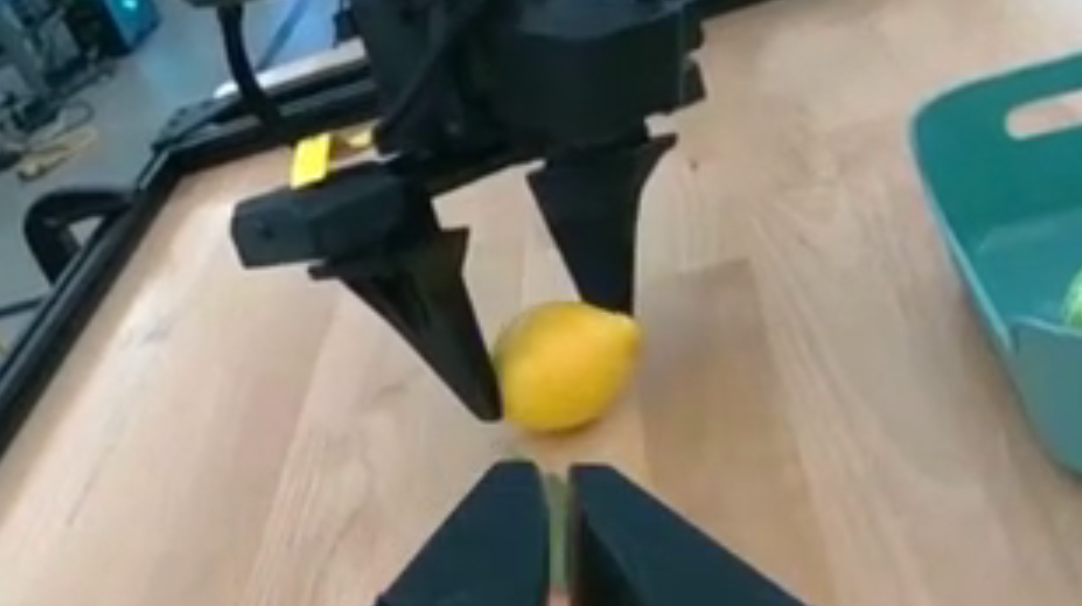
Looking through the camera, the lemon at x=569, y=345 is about 38.3 cm away.
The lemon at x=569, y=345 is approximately 4.7 cm in width.
